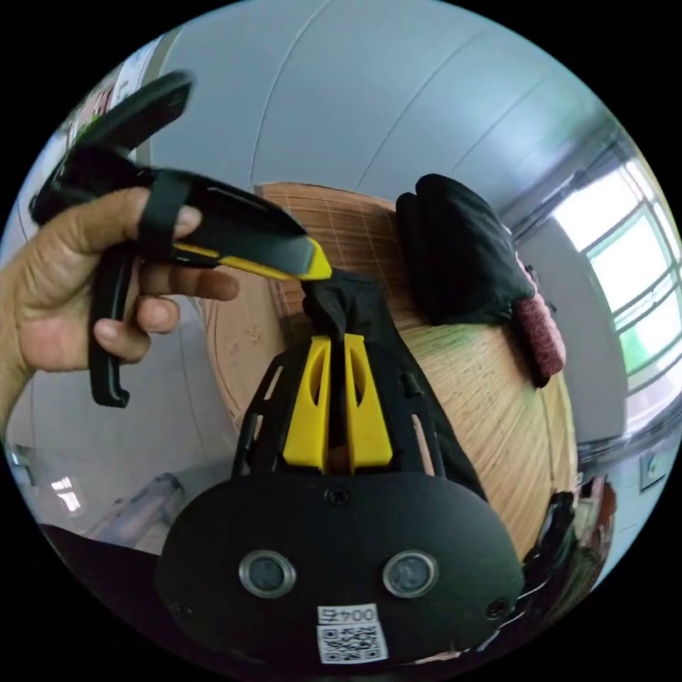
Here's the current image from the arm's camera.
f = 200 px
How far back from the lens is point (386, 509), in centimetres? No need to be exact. Point (386, 509) is at a depth of 4 centimetres.
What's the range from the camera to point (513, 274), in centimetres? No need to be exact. In this image, the depth of point (513, 274) is roughly 34 centimetres.
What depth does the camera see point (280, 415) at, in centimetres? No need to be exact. The camera sees point (280, 415) at a depth of 7 centimetres.
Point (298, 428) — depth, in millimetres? In this image, the depth of point (298, 428) is roughly 69 millimetres.
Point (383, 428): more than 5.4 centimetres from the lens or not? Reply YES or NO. YES
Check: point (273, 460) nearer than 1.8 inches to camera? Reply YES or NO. NO
